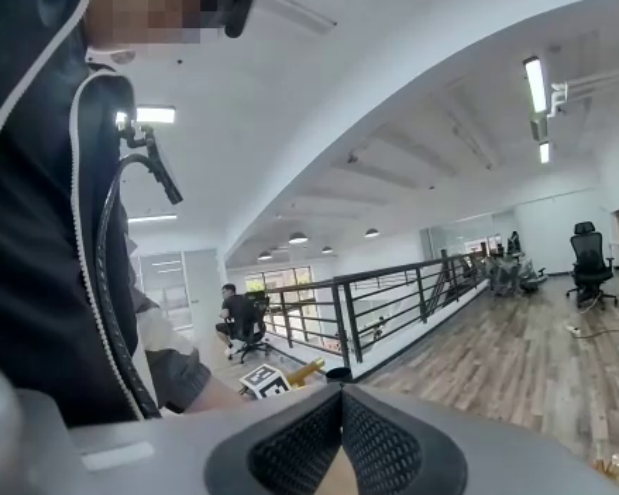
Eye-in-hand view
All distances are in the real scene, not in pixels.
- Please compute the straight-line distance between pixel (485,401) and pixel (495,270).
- Approx. 360 cm
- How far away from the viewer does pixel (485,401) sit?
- Approx. 89 cm
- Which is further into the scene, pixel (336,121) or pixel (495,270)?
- Pixel (495,270)
